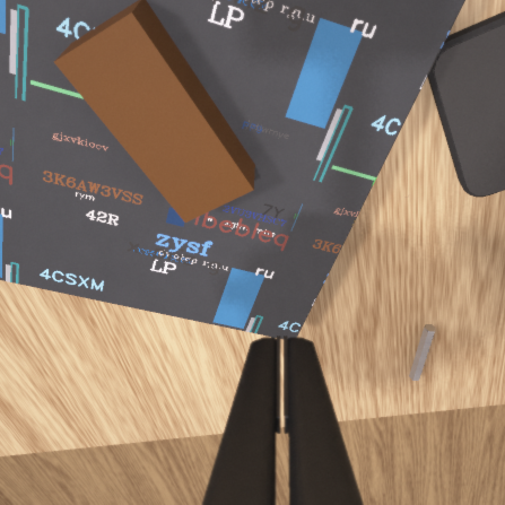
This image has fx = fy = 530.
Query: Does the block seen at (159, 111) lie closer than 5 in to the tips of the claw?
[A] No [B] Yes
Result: [B]
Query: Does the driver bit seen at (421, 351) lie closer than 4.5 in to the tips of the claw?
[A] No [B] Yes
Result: [A]
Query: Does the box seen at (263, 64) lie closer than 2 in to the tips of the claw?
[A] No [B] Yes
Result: [A]
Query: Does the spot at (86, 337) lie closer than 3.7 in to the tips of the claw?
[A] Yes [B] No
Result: [B]
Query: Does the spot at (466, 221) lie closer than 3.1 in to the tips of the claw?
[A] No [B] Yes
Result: [A]
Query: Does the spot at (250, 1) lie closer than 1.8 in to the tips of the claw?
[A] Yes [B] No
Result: [B]
